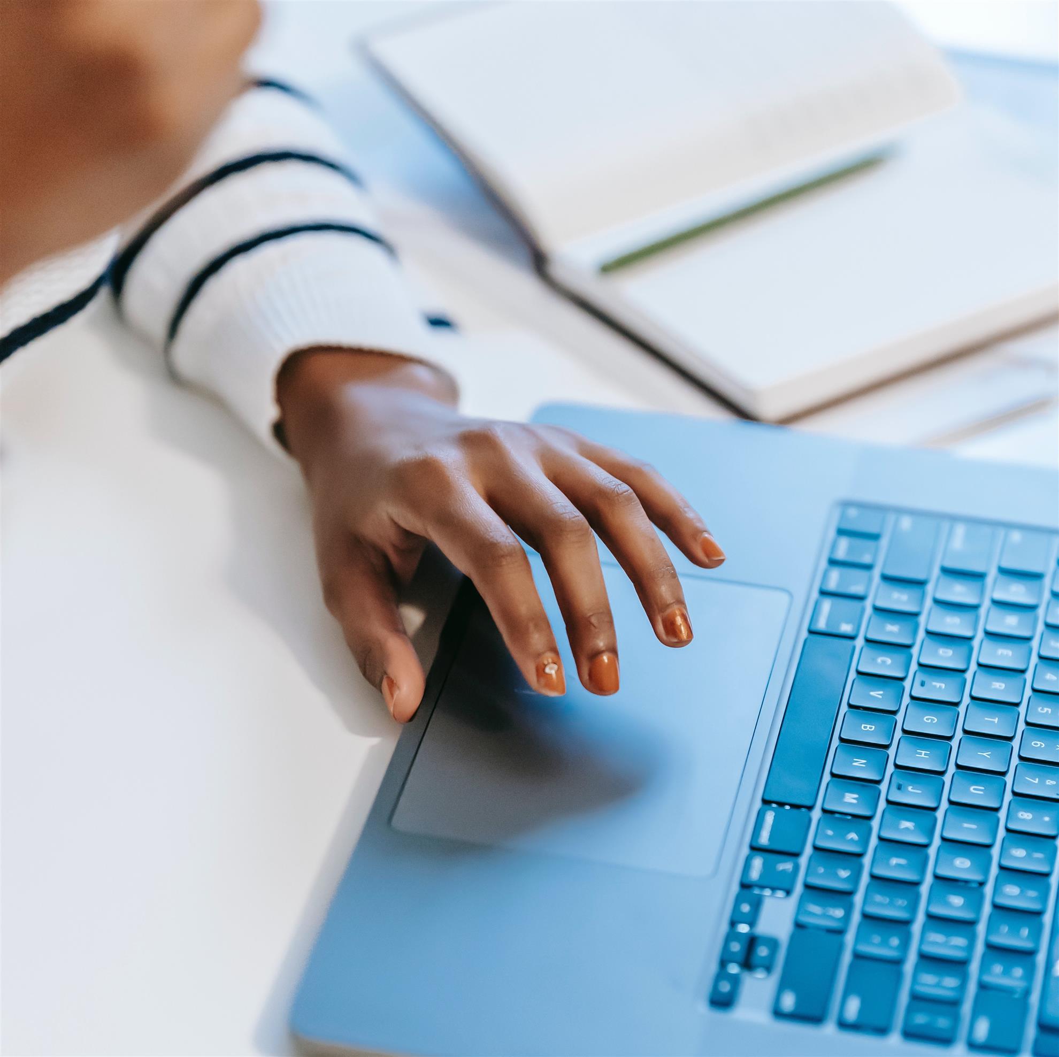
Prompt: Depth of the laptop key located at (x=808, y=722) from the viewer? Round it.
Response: Somewhere near 66 centimetres.

